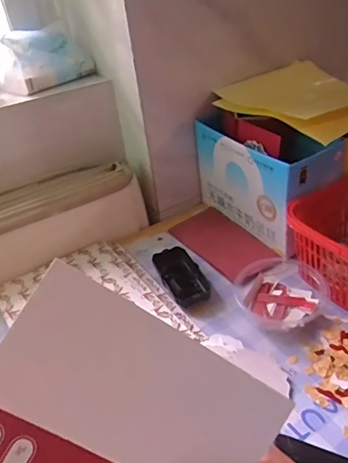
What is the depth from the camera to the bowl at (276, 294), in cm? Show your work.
Edge pixels: (234, 294), (329, 294)
True span across the line of sight ≈ 12.3 cm
Span in the image = 329 − 234 = 95 px
Focal length ≈ 430 px
Depth = focal length × true span ÷ span in the image = 430 × 12.3 ÷ 95 = 55.7 cm
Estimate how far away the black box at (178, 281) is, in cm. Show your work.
Edge pixels: (164, 249), (200, 304)
True span across the line of sight ≈ 9.2 cm
Span in the image = √((200 − 164)² + (304 − 249)²) = 66 px
Depth = focal length × true span ÷ span in the image = 430 × 9.2 ÷ 66 = 59.9 cm
